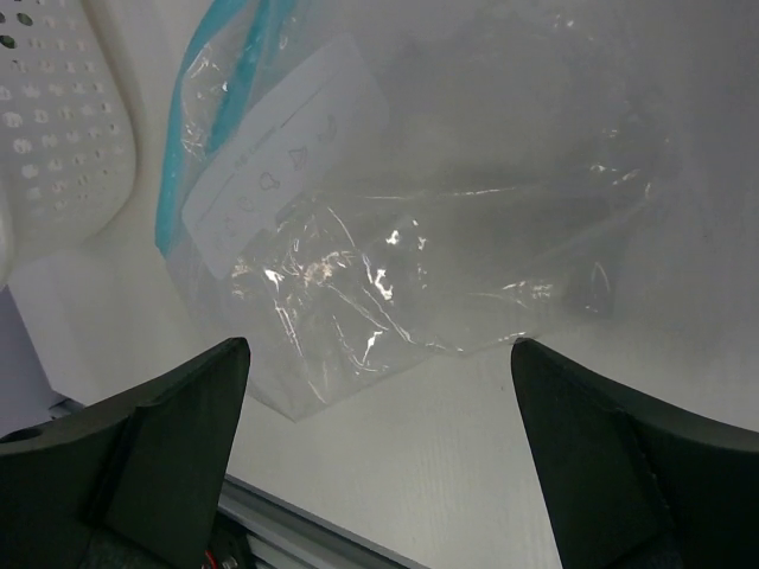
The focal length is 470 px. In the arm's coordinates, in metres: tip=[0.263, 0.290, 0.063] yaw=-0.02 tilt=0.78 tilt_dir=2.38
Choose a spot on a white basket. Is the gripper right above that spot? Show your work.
White basket: pixel (67, 141)
Where the gripper would land: (454, 299)
Offset right in the picture ≈ -0.194 m
Offset up in the picture ≈ 0.059 m
Picture right, in the arm's axes = (cos(yaw), sin(yaw)) = (cos(-0.02), sin(-0.02)) = (1.000, -0.020)
Picture up, in the arm's axes = (-sin(yaw), cos(yaw)) = (0.020, 1.000)
Move = offset right · picture right + offset up · picture up = -0.194 · (1.000, -0.020) + 0.059 · (0.020, 1.000) = (-0.193, 0.063) m
Goal = tip + move = (0.263, 0.290) + (-0.193, 0.063) = (0.070, 0.353) m
Length of the move = √((-0.193)² + 0.063²) = 0.203 m
Lined up (within 0.02 m)? 0.203 ≥ 0.02, so no
